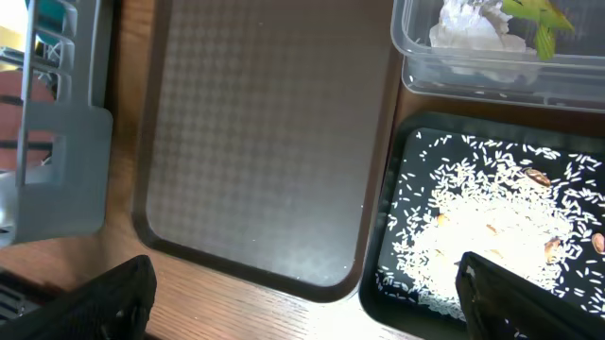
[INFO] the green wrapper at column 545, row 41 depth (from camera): 6 inches
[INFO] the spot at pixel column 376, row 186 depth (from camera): 11 inches
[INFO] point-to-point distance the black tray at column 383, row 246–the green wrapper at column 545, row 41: 8 inches
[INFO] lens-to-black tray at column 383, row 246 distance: 12 inches
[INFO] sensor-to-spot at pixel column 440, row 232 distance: 11 inches
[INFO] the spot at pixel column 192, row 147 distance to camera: 15 inches
